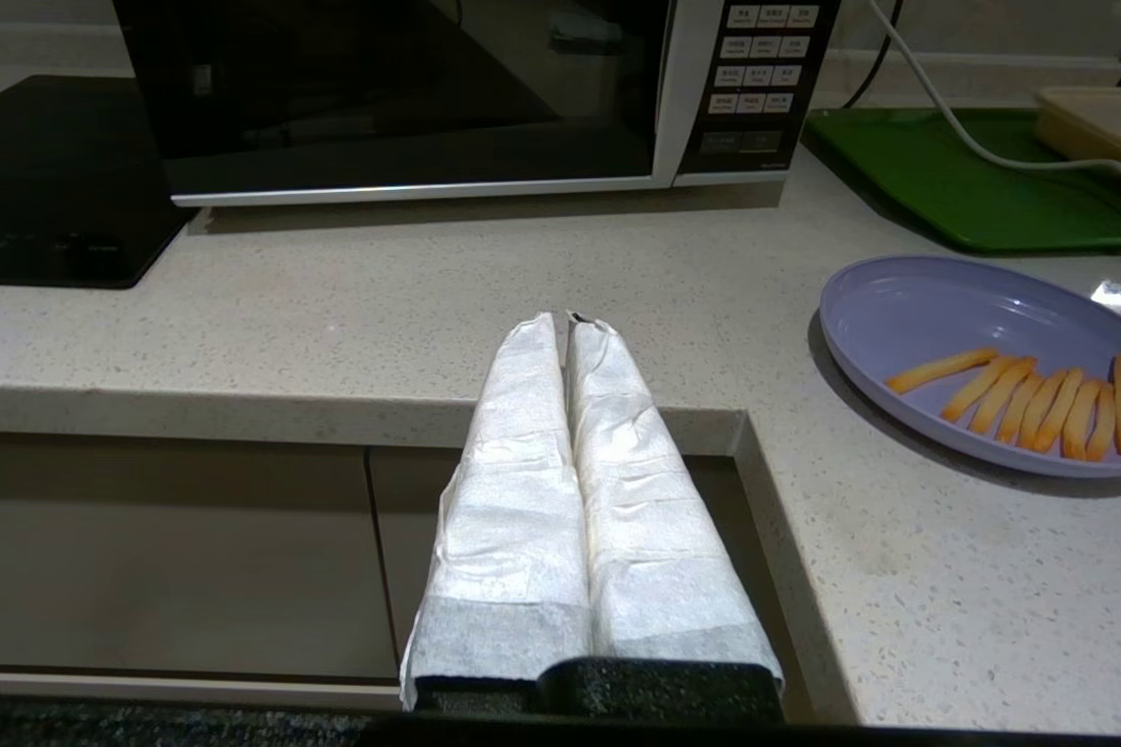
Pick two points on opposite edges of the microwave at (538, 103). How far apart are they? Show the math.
Physical size ~ 47.6 cm
Edge pixels: (145, 103), (809, 103)
Size in pixels = 809 - 145 = 664 px
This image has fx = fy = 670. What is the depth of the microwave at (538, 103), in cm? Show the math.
Distance from the camera = focal length * physical size / size in pixels = 670 * 47.6 / 664 = 48.0 cm
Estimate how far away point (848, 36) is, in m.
0.801
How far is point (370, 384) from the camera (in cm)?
38.8
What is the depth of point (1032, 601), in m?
0.291
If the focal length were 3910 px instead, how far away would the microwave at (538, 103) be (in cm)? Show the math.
Distance from the camera = focal length * physical size / size in pixels = 3910 * 47.6 / 664 = 280.3 cm
